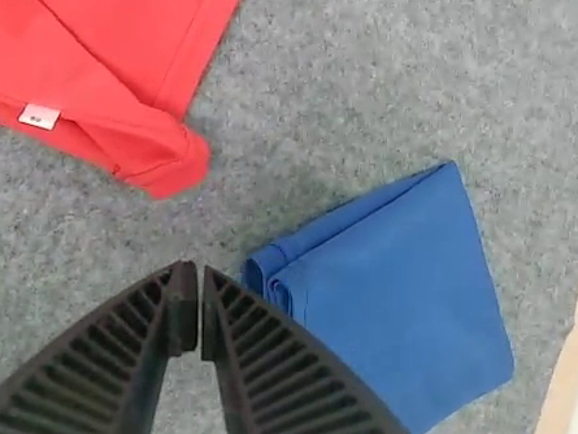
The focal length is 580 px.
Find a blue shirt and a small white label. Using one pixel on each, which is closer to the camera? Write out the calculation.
Blue shirt: at (394, 302), depth ~ 36.5 cm
Small white label: at (39, 114), depth ~ 28.1 cm
Compare the depths: 28.1 < 36.5
Closer: small white label
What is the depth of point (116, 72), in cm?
30.4
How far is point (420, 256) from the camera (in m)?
0.373
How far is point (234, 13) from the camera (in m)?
0.336
